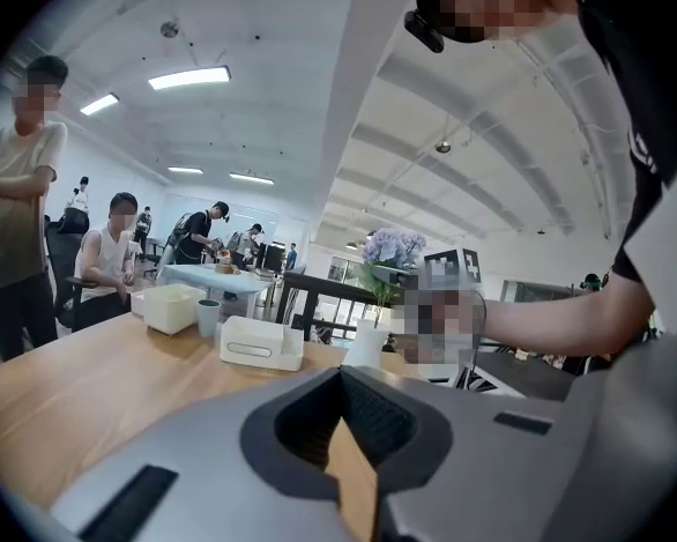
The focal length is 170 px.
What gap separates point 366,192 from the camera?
4.95m

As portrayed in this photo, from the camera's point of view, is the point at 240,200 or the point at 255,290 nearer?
the point at 255,290

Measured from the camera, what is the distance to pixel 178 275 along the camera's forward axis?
132.5 cm

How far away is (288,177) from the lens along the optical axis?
16.265ft

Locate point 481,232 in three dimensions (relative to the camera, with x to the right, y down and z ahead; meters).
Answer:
(4.876, -1.361, 4.992)

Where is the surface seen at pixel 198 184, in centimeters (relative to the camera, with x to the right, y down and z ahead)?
(-450.9, -285.6, 446.9)

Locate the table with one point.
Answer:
(97, 383)

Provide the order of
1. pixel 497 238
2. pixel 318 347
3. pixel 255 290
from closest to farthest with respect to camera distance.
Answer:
1. pixel 318 347
2. pixel 255 290
3. pixel 497 238

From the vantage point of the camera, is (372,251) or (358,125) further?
(358,125)

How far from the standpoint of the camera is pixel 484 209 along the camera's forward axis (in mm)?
3913

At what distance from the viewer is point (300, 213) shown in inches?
209.12

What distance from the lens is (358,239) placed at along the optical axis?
258.94 inches

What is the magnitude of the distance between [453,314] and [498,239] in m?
6.56

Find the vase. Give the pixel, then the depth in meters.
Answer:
(367, 342), 0.371 meters

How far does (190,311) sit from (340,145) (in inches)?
64.12

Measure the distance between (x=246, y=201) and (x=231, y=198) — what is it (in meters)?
0.52

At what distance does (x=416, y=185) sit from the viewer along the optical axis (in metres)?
4.13

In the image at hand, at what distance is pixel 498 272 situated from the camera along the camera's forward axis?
434.5 centimetres

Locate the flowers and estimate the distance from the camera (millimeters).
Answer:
(394,249), 330 millimeters

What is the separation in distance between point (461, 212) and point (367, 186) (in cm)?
294.8
